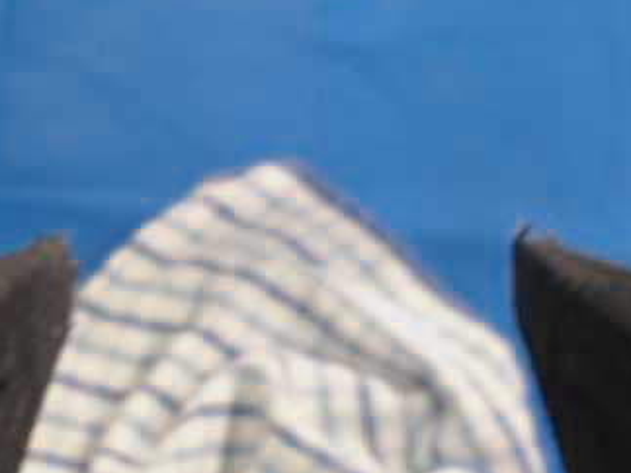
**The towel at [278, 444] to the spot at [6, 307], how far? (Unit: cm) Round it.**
31

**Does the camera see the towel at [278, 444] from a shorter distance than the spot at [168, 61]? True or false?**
True.

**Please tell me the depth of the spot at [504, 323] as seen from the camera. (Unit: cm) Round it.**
48

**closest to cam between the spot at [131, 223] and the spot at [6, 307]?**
spot at [6, 307]

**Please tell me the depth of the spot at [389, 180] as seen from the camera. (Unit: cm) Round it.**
51

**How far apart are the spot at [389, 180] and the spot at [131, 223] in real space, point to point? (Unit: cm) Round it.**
11

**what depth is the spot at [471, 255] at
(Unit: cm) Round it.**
49

